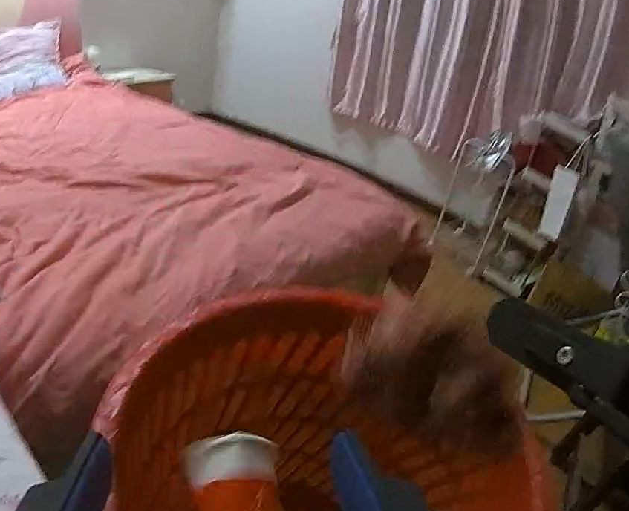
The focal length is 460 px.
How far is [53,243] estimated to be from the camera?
74.0cm

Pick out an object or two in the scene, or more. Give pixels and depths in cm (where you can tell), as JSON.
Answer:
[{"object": "pink cover", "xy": [79, 204], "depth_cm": 89.7}, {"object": "orange basket", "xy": [227, 360], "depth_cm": 31.6}, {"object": "cloth", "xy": [435, 368]}]

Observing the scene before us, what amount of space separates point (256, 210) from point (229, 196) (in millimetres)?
84

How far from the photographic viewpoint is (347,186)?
119.8 centimetres

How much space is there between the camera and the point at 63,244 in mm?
744

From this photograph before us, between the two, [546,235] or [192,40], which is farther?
[192,40]

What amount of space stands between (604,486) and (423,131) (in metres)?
1.879

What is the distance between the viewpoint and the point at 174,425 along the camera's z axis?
0.937ft

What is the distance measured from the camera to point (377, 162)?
8.451 feet

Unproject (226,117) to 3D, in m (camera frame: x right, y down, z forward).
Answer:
(-0.577, -0.981, 3.078)

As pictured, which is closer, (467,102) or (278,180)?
(278,180)

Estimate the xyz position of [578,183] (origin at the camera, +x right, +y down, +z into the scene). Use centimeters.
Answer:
(99.6, -30.4, 149.1)

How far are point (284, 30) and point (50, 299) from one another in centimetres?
250.2

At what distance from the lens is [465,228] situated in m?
2.236

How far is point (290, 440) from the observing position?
38.6 cm

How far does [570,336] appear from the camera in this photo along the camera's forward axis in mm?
121

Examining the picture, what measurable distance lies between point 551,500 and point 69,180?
112.3 cm

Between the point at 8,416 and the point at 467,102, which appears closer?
the point at 8,416
